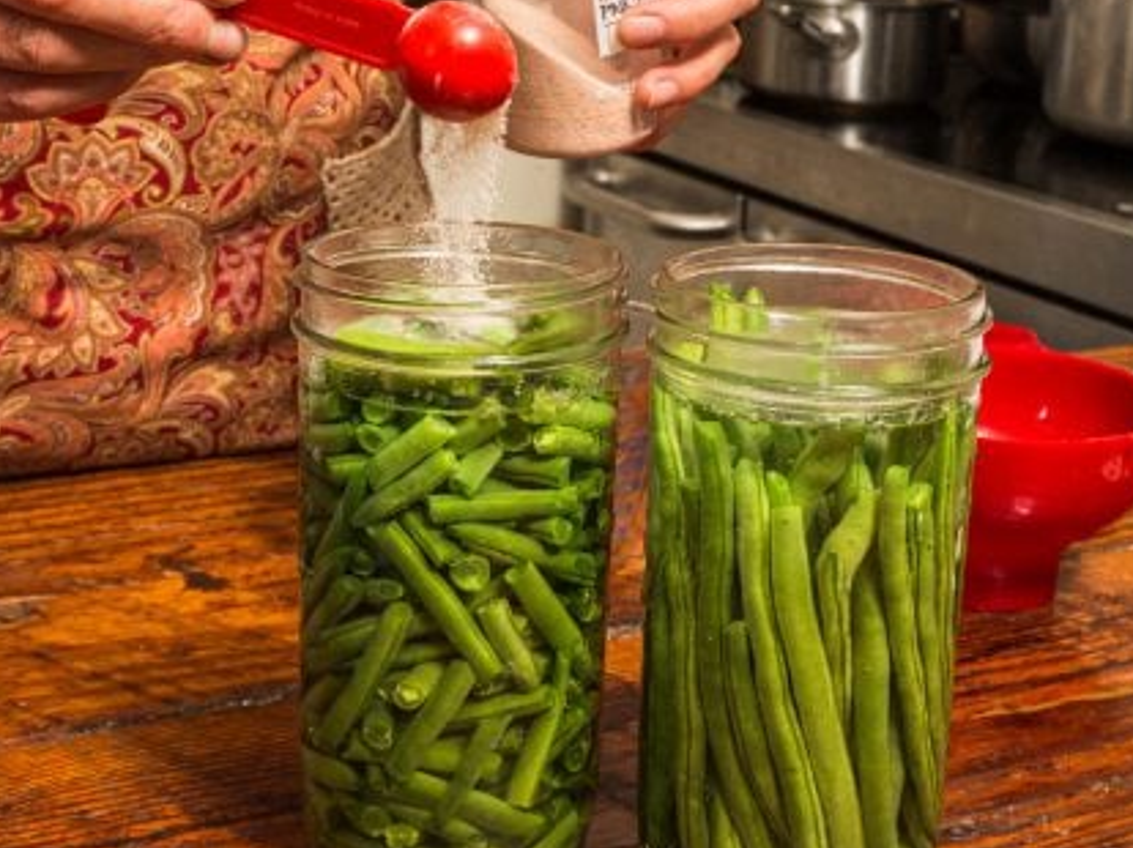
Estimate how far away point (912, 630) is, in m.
0.581
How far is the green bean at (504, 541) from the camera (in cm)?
57.3
